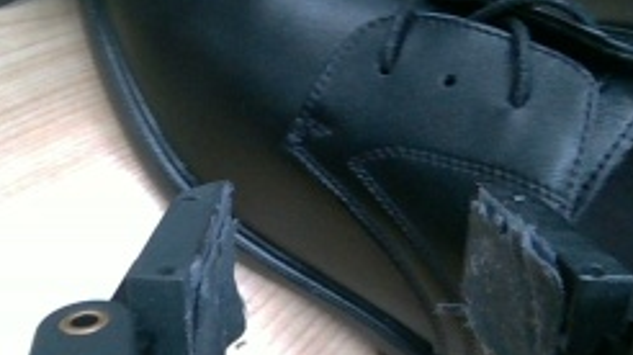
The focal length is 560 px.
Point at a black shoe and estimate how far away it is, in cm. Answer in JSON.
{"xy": [335, 86], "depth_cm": 15.0}
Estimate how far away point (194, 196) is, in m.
0.101
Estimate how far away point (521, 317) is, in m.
0.087
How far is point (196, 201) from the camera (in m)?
0.098
